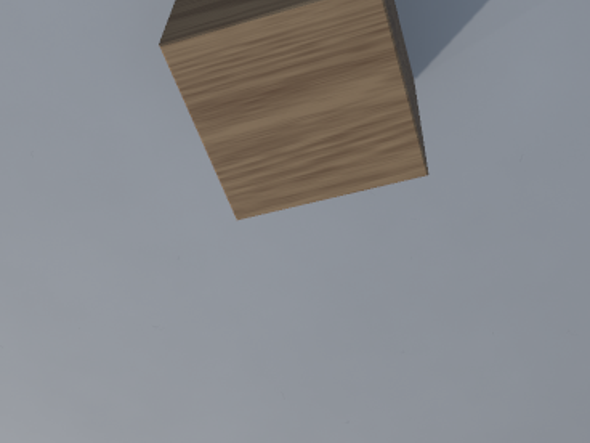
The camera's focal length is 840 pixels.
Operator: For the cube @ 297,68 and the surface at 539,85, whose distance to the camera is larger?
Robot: The surface at 539,85.
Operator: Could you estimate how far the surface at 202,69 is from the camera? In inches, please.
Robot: 8.2 in.
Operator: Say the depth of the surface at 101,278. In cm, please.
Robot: 32.4 cm.
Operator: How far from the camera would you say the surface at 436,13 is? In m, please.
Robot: 0.255 m.
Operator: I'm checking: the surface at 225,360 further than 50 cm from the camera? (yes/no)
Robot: No.
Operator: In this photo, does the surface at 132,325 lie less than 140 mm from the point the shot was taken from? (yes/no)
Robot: No.
